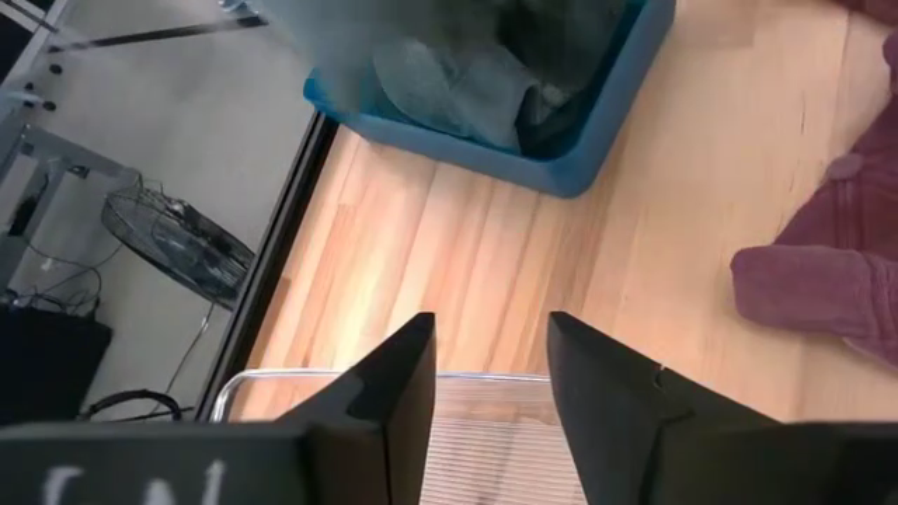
Question: The gripper tips — how far from the blue bin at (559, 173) in inches?
Answer: About 7.5 inches straight-line.

